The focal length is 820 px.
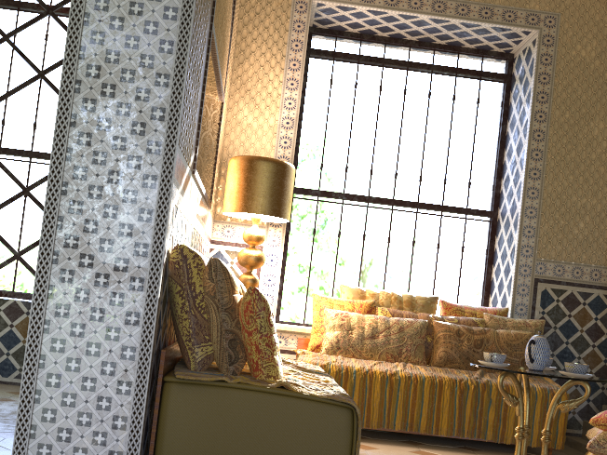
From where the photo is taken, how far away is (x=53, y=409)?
4.61 meters

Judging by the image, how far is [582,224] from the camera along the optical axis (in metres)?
10.0

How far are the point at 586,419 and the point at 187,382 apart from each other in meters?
6.44

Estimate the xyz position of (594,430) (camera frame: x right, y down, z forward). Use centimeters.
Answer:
(290, 202, 812)

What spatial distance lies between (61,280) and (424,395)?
15.6 feet

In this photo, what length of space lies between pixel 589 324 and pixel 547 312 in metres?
0.54

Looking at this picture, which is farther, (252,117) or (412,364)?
(252,117)

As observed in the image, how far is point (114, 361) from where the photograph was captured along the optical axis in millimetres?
4653

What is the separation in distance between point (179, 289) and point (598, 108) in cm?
681

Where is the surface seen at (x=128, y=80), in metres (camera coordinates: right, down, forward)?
(-1.01, -0.85, 4.80)

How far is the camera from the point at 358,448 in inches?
199

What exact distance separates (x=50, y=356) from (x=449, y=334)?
540 cm

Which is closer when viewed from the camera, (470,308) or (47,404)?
(47,404)

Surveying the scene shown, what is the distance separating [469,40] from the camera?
1086cm

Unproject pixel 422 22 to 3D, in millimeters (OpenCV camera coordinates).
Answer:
(1482, -2552, 10418)

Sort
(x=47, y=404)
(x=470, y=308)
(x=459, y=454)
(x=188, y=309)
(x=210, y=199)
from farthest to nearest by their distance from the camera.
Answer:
(x=470, y=308) > (x=210, y=199) > (x=459, y=454) > (x=188, y=309) > (x=47, y=404)

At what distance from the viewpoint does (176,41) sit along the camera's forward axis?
4820 millimetres

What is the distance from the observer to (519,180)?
33.6 ft

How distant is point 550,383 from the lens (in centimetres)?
881

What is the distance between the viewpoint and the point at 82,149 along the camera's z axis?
4752mm

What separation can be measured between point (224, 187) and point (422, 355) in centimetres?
304

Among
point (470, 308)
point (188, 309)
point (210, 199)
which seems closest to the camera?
point (188, 309)
